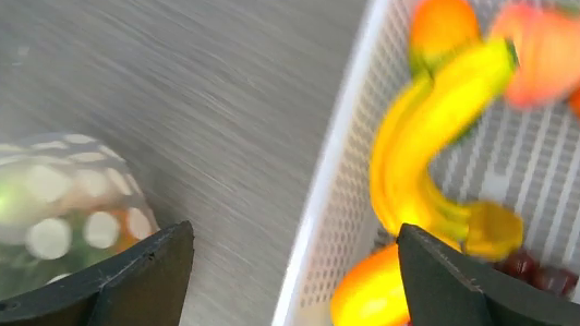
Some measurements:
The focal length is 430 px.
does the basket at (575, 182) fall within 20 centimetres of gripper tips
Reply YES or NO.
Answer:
NO.
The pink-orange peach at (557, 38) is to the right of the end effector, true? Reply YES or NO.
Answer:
YES.
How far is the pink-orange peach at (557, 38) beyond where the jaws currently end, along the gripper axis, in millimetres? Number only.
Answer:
171
